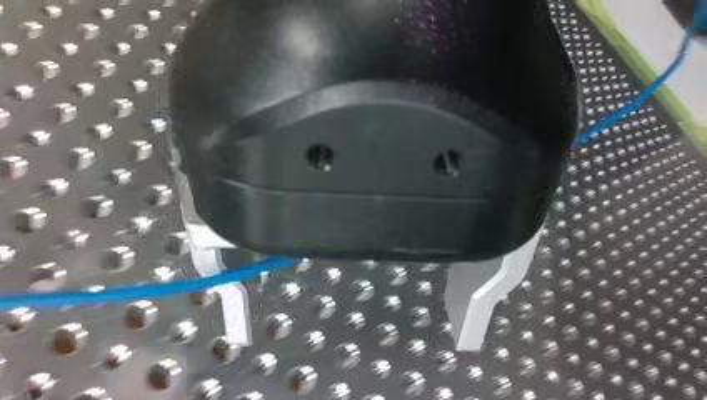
Input: Any idea how far pixel [144, 339] is from pixel [99, 325] (inches)?
Output: 0.7
Input: What's the depth of pixel [97, 324] in this frame (inches)?
Output: 7.4
Input: Give the depth of pixel [377, 342] relative to the camera. Report lengths in inches.
Output: 9.5
